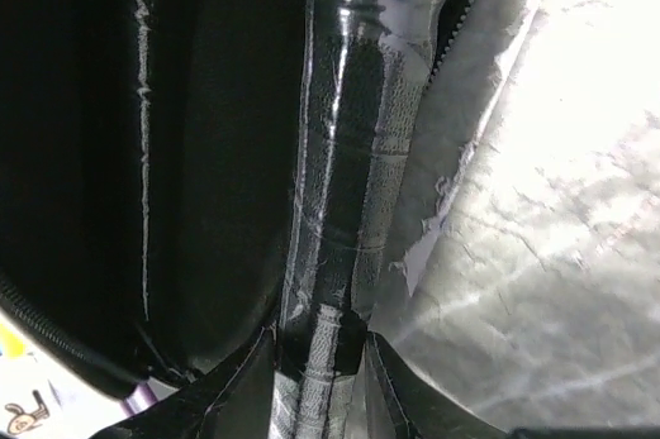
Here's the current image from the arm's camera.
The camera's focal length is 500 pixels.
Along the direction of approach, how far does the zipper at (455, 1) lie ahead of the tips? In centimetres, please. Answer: 2.7 centimetres
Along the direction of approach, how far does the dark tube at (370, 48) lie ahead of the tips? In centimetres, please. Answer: 1.4 centimetres
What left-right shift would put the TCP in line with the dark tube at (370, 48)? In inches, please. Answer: 0.5 inches right
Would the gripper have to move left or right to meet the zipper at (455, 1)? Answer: Right
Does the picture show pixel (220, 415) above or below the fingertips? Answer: Below
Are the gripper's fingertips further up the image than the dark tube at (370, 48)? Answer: No
